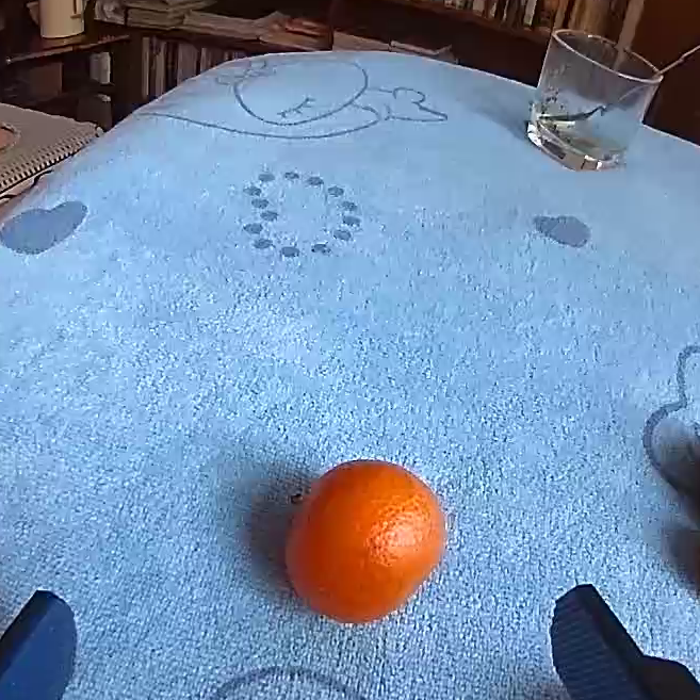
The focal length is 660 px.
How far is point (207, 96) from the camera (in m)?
0.342
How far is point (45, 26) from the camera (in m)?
1.481
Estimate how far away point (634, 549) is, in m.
0.182
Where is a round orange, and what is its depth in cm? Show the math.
Position in the image: (363, 540)
Edges: (308, 604), (417, 477)
Apparent size = √((417 − 308)² + (604 − 477)²) = 167 px
Actual size ≈ 3.8 cm
Depth = focal length × actual size ÷ apparent size = 660 × 3.8 ÷ 167 = 15.0 cm
